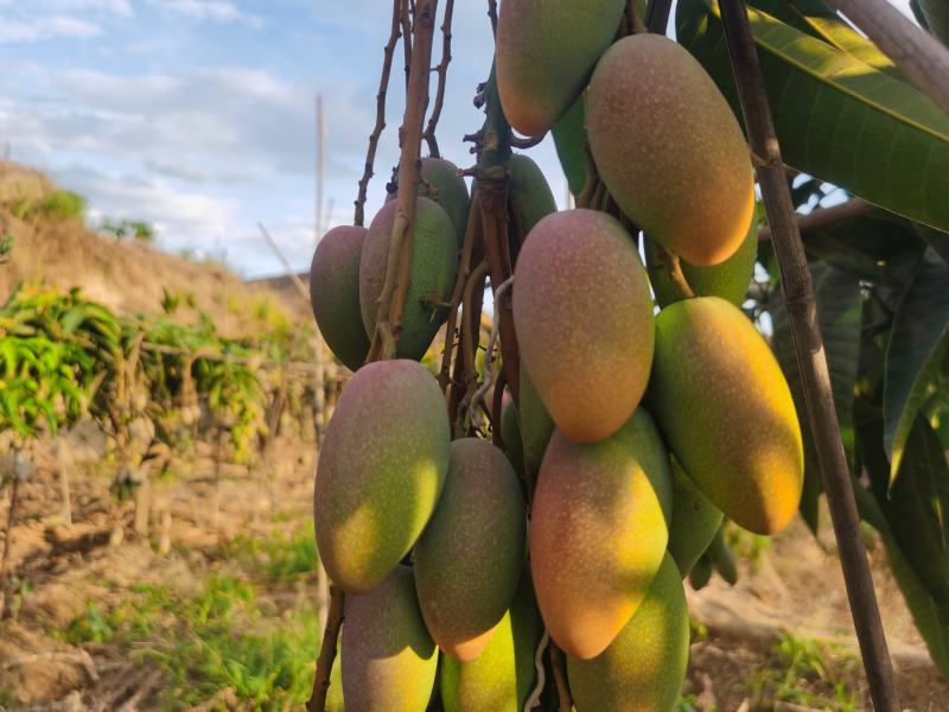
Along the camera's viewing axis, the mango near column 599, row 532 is 685 mm out.
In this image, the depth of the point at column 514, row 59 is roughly 714 mm.
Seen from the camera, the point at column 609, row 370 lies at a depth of 677 mm.
